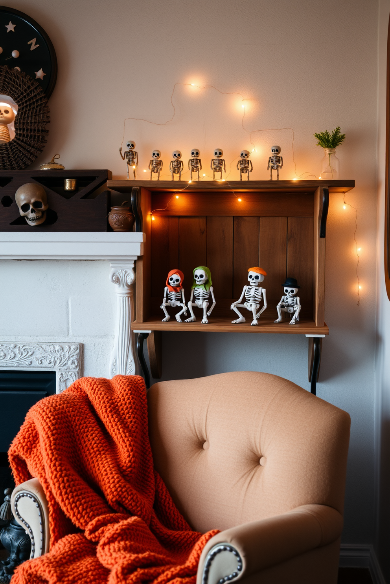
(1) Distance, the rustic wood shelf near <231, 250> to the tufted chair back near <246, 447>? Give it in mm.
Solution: Approximately 822 millimeters.
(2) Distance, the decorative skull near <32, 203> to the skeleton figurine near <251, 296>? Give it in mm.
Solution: Approximately 876 millimeters.
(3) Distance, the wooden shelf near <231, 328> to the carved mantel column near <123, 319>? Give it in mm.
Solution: Approximately 426 millimeters.
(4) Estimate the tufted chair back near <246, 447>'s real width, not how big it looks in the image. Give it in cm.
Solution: Approximately 58.7 centimeters.
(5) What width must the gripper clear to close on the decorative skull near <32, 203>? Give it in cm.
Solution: Approximately 10.9 centimeters.
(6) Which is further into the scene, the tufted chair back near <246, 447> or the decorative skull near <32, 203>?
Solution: The decorative skull.
